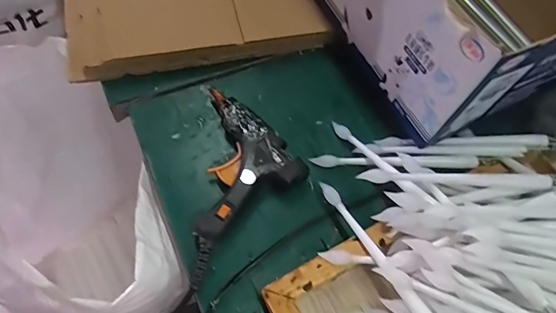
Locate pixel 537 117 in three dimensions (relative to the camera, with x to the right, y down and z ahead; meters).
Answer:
(0.246, -0.037, 0.388)

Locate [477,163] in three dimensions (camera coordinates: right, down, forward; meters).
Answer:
(0.175, 0.006, 0.360)

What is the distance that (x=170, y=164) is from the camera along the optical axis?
0.381m

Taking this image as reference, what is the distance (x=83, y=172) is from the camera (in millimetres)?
575

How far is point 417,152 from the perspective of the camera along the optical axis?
37.2 centimetres

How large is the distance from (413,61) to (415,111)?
45mm

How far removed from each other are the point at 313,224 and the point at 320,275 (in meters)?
0.052

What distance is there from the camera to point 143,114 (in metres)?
0.398

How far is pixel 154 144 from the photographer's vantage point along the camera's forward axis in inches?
15.18

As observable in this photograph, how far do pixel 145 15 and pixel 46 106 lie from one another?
0.556ft

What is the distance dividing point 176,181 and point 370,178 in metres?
0.175

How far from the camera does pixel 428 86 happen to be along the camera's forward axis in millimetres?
323

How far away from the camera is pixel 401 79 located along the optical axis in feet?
1.164

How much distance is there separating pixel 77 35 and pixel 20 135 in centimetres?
16.9

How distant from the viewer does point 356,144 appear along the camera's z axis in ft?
1.267

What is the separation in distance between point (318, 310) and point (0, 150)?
0.444 meters

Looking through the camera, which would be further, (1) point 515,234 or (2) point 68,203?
(2) point 68,203

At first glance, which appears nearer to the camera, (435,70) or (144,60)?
(435,70)

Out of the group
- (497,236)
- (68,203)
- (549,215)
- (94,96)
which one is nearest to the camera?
(497,236)

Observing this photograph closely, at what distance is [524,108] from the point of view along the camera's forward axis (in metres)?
0.388

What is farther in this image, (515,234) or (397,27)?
(397,27)

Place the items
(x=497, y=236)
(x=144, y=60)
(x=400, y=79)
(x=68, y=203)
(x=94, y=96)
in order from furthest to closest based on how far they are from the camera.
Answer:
(x=68, y=203), (x=94, y=96), (x=144, y=60), (x=400, y=79), (x=497, y=236)

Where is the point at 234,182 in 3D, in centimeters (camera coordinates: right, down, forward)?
(-3.7, 2.2, 34.5)
